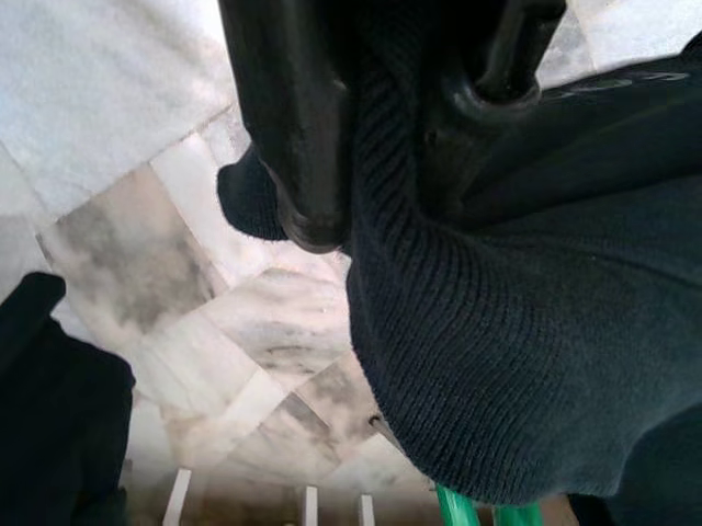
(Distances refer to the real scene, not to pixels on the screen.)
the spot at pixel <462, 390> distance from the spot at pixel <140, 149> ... 82.5 centimetres
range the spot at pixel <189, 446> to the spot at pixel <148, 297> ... 52.8 centimetres
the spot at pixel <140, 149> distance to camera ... 75.8 centimetres
